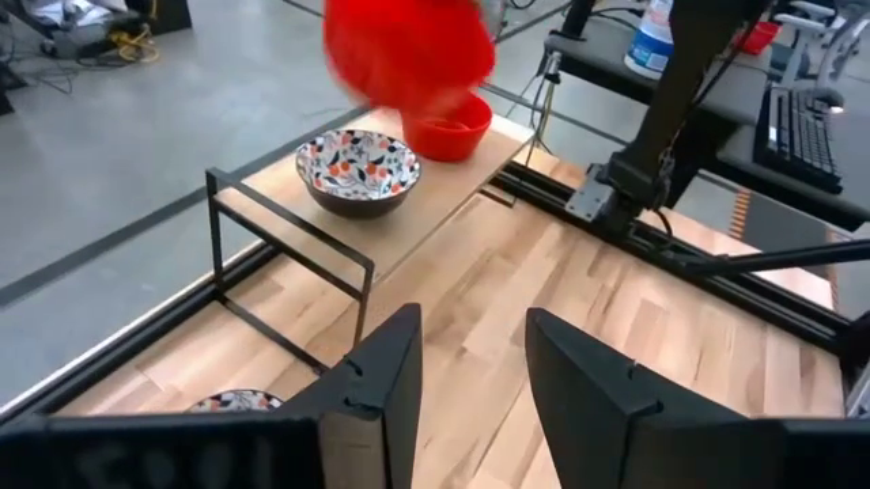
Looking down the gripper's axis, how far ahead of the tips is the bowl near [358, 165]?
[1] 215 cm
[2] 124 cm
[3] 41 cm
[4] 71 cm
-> [3]
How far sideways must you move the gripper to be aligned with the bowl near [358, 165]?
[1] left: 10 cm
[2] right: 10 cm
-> [1]
